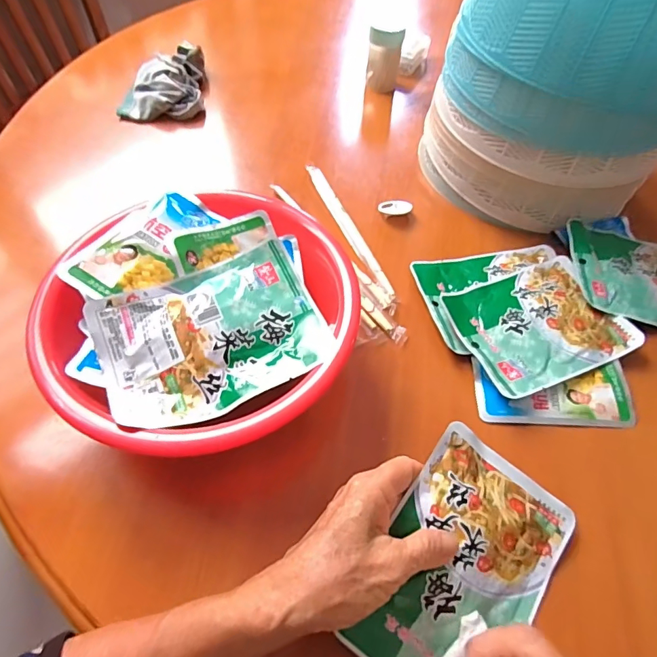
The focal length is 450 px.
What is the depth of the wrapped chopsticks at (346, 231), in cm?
47.4
